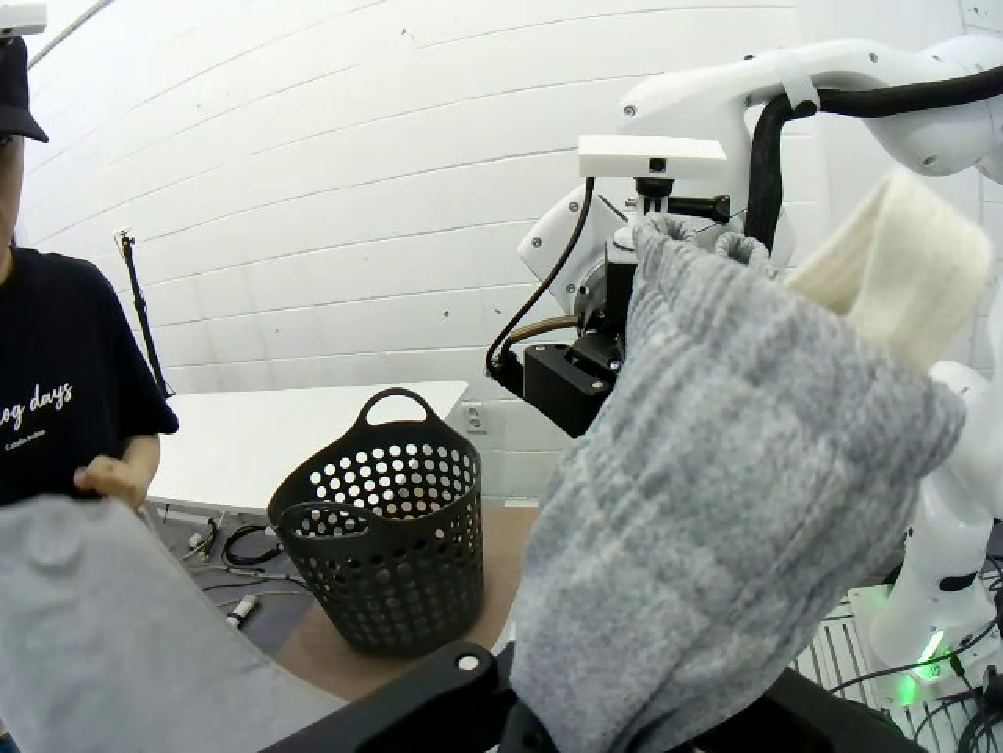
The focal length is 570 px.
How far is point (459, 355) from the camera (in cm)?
180.8
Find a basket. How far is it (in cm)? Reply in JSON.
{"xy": [409, 549], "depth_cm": 53.2}
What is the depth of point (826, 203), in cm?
138.6
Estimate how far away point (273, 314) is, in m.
1.92
